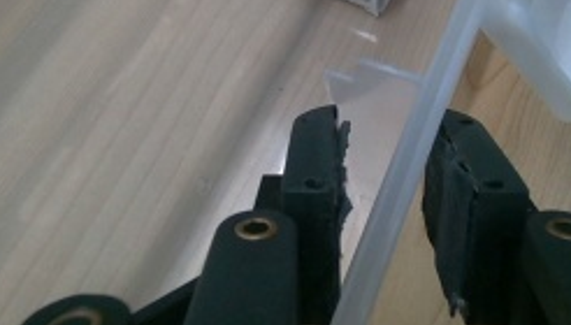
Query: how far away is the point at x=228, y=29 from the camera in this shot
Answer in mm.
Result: about 205 mm
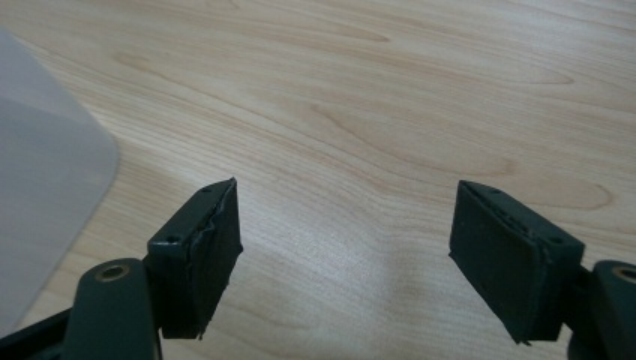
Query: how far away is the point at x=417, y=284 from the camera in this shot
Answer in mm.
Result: about 130 mm
